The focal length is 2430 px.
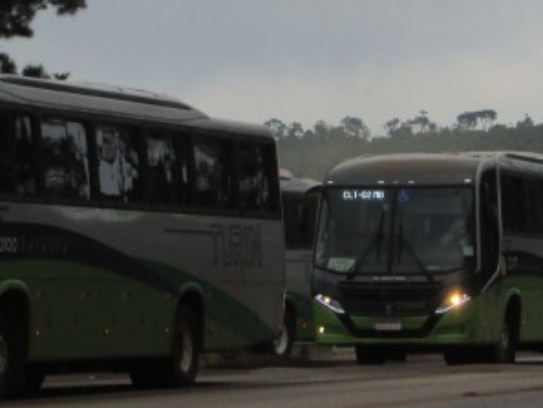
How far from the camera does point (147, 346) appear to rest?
2836 cm

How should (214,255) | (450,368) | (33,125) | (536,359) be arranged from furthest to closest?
(536,359) → (450,368) → (214,255) → (33,125)

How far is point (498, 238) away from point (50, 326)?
14.7 metres

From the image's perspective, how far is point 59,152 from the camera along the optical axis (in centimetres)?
2627

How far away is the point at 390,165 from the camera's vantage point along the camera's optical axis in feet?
130

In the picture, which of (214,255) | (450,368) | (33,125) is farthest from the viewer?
(450,368)

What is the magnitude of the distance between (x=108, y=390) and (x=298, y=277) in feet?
59.9

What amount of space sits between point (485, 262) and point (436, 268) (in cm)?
80

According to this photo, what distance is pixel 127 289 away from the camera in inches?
1096

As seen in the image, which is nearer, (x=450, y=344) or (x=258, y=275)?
(x=258, y=275)

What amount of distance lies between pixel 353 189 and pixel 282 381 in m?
8.89

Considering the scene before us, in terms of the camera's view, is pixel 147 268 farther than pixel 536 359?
No

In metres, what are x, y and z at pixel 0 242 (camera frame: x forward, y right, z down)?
(24.74, -2.76, 0.39)

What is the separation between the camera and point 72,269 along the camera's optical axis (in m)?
26.4

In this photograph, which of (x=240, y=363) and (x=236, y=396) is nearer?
(x=236, y=396)

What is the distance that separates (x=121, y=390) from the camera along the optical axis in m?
29.1

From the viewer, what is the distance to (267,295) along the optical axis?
3217cm

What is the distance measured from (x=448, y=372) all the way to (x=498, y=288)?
5722 mm

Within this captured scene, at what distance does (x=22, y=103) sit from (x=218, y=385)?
235 inches

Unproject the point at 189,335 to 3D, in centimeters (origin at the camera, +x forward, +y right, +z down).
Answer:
(2991, -101, 162)

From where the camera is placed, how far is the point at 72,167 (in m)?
26.6

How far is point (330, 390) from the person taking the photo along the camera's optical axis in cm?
2692

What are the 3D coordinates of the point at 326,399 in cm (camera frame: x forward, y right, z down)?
(2466, 55, 197)
